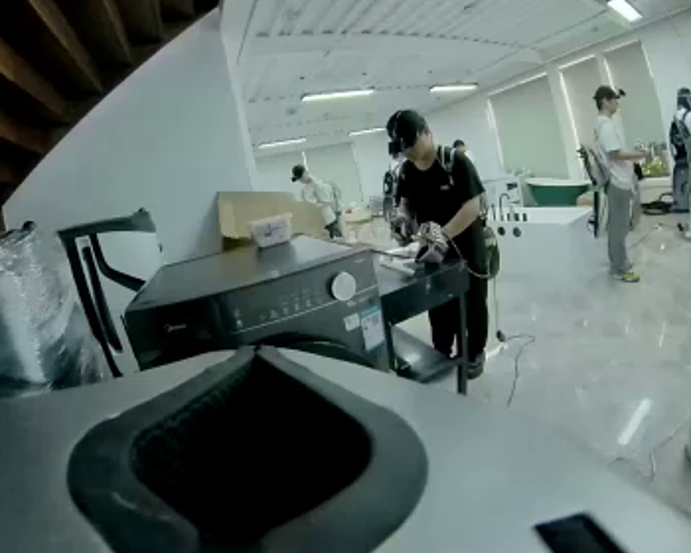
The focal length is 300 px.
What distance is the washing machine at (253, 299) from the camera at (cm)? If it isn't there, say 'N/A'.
63
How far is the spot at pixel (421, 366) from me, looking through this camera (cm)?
167
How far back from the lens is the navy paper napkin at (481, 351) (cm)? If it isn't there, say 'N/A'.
N/A
